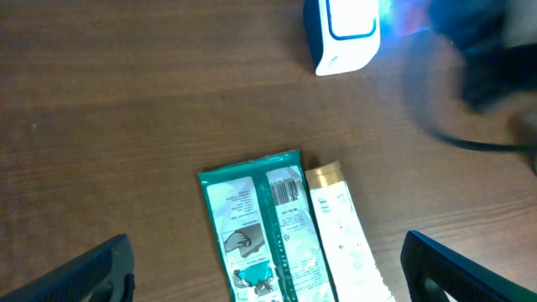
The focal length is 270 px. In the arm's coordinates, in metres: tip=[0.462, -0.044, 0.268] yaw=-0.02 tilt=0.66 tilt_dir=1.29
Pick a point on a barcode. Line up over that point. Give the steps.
Barcode: pixel (284, 188)
Where the gripper would land: (227, 213)
Error right in the image ~ 0.074 m
Error up in the image ~ 0.034 m
Image right, in the arm's axes = (cos(yaw), sin(yaw)) = (cos(-0.02), sin(-0.02)) = (1.000, -0.020)
Image up, in the arm's axes = (-sin(yaw), cos(yaw)) = (0.020, 1.000)
Move = error right * image right + error up * image up = 0.074 * (1.000, -0.020) + 0.034 * (0.020, 1.000) = (0.075, 0.033) m
Goal = tip + move = (0.462, -0.044) + (0.075, 0.033) = (0.537, -0.011) m
Distance to move = sqrt(0.075**2 + 0.033**2) = 0.082 m
Already lined up (within 0.02 m)? 0.082 >= 0.02, so no
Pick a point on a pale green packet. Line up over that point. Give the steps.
Pale green packet: pixel (254, 190)
Where the gripper would land: (227, 213)
Error right in the image ~ 0.034 m
Error up in the image ~ 0.032 m
Image right, in the arm's axes = (cos(yaw), sin(yaw)) = (cos(-0.02), sin(-0.02)) = (1.000, -0.020)
Image up, in the arm's axes = (-sin(yaw), cos(yaw)) = (0.020, 1.000)
Move = error right * image right + error up * image up = 0.034 * (1.000, -0.020) + 0.032 * (0.020, 1.000) = (0.035, 0.031) m
Goal = tip + move = (0.462, -0.044) + (0.035, 0.031) = (0.497, -0.013) m
Distance to move = sqrt(0.035**2 + 0.031**2) = 0.047 m
Already lined up (within 0.02 m)? 0.047 >= 0.02, so no
